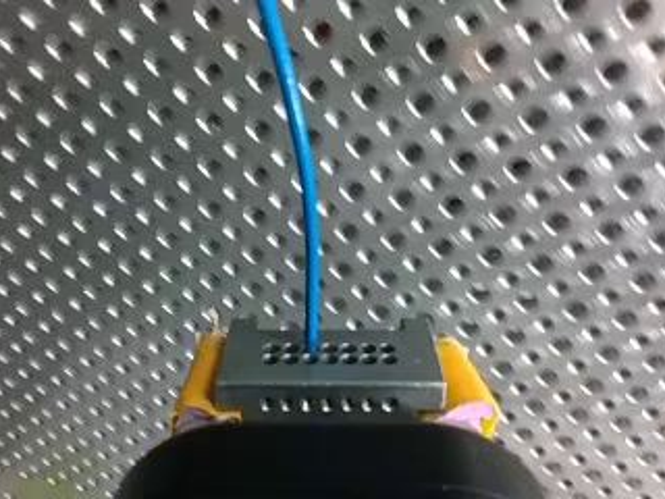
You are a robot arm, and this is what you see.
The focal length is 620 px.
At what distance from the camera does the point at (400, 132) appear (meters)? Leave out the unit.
0.237
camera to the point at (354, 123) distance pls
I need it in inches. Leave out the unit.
9.4
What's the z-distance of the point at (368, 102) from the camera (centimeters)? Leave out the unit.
23.4
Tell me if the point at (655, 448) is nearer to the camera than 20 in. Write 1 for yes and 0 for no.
1
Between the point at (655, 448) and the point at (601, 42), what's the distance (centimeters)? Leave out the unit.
19.8
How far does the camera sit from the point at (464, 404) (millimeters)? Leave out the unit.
115
